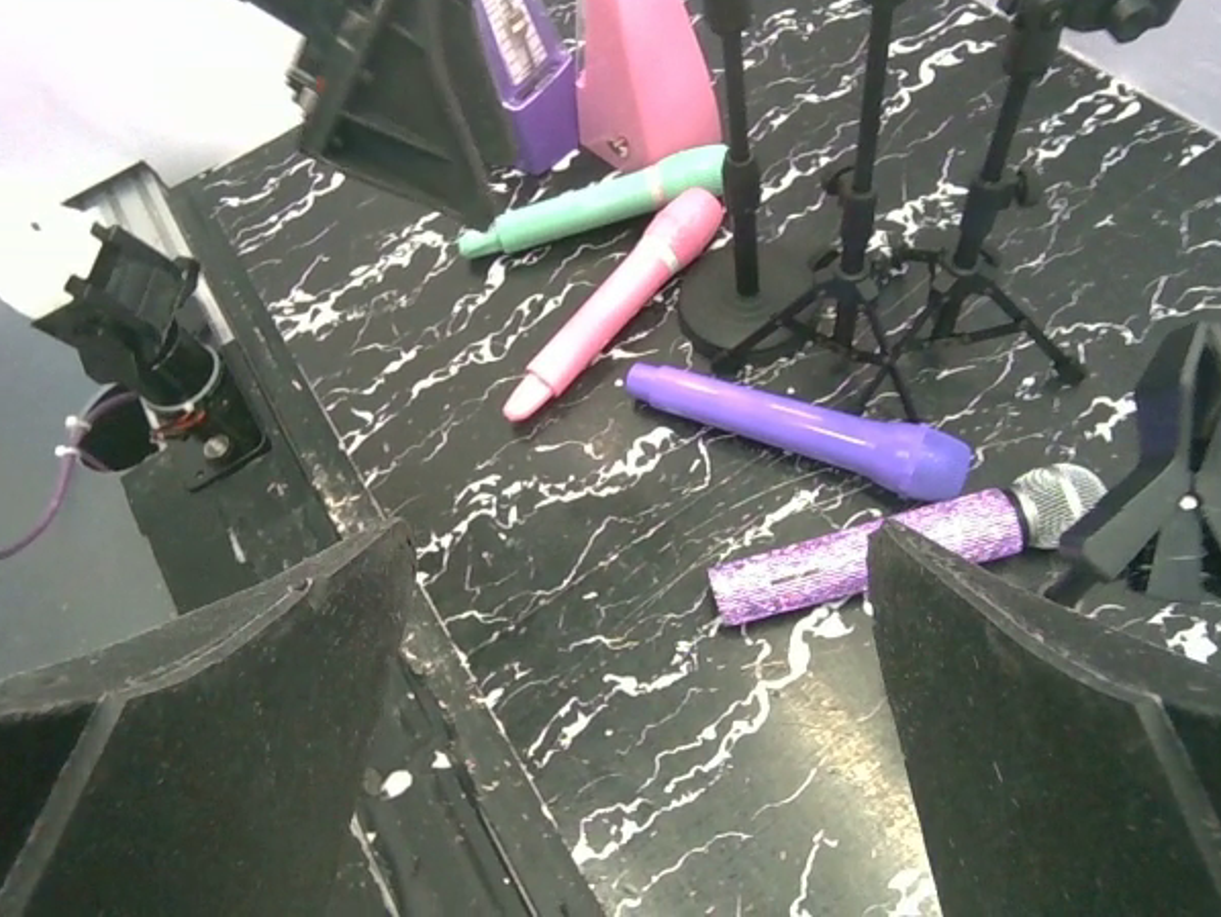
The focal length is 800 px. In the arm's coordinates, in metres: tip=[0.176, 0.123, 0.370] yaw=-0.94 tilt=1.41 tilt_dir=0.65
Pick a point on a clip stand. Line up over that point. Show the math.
Clip stand: at (1177, 517)
Going straight down, the gripper lands at: (731, 794)
Error right in the picture ≈ 0.140 m
Error up in the picture ≈ 0.034 m
Picture right, in the arm's axes = (cos(yaw), sin(yaw)) = (cos(-0.94), sin(-0.94)) = (0.590, -0.808)
Picture up, in the arm's axes = (-sin(yaw), cos(yaw)) = (0.808, 0.590)
Move = error right × picture right + error up × picture up = 0.140 × (0.590, -0.808) + 0.034 × (0.808, 0.590) = (0.110, -0.093) m
New position = tip + move = (0.176, 0.123) + (0.110, -0.093) = (0.286, 0.030) m
Length of the move = √(0.110² + (-0.093)²) = 0.144 m
Lined up already (within 0.02 m)? 0.144 ≥ 0.02, so no
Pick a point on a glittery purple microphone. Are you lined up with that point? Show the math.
Glittery purple microphone: at (985, 527)
Going straight down, the gripper lands at: (731, 794)
Error right in the picture ≈ 0.157 m
Error up in the picture ≈ 0.134 m
Picture right, in the arm's axes = (cos(yaw), sin(yaw)) = (cos(-0.94), sin(-0.94)) = (0.590, -0.808)
Picture up, in the arm's axes = (-sin(yaw), cos(yaw)) = (0.808, 0.590)
Move = error right × picture right + error up × picture up = 0.157 × (0.590, -0.808) + 0.134 × (0.808, 0.590) = (0.201, -0.048) m
New position = tip + move = (0.176, 0.123) + (0.201, -0.048) = (0.377, 0.075) m
Length of the move = √(0.201² + (-0.048)²) = 0.207 m
Lined up (within 0.02 m)? 0.207 ≥ 0.02, so no
